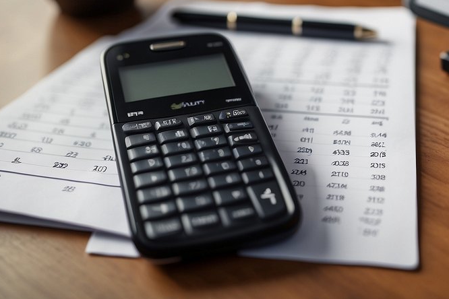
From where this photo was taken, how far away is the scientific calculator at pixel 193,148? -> 41.7 cm
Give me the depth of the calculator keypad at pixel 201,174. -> 40.1 cm
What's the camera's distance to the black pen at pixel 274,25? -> 55.2 cm
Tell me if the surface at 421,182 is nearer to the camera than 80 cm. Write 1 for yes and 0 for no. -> 1
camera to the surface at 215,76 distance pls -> 46.9 cm
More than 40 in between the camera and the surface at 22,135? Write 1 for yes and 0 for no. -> 0
